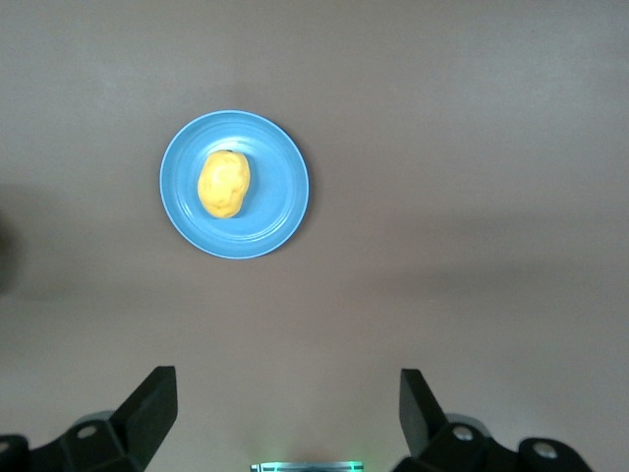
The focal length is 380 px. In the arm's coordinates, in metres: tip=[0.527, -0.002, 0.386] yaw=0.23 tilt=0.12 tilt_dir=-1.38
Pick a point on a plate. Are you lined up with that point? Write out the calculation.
Plate: pixel (269, 216)
Going straight down, the gripper lands at: (307, 214)
Offset right in the picture: about -0.054 m
Offset up in the picture: about -0.002 m
Picture right, in the arm's axes = (cos(yaw), sin(yaw)) = (cos(0.23), sin(0.23)) = (0.974, 0.228)
Picture up, in the arm's axes = (-sin(yaw), cos(yaw)) = (-0.228, 0.974)
Move = offset right * picture right + offset up * picture up = -0.054 * (0.974, 0.228) + (-0.002) * (-0.228, 0.974) = (-0.052, -0.014) m
Goal = tip + move = (0.527, -0.002) + (-0.052, -0.014) = (0.475, -0.016) m
Length of the move = sqrt((-0.052)^2 + (-0.014)^2) = 0.054 m
Lined up (within 0.02 m)? 0.054 >= 0.02, so no
